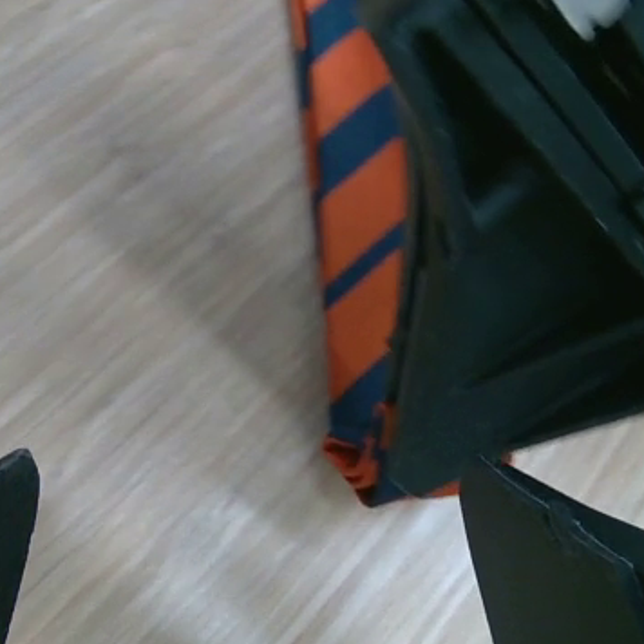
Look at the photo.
**aim check on the fabric seen at (351, 131), tolerance 0.02 m**
no

**How far is it, along the gripper's heading, from the fingertips to the fabric seen at (351, 131) (m)? Just the number.**
0.160

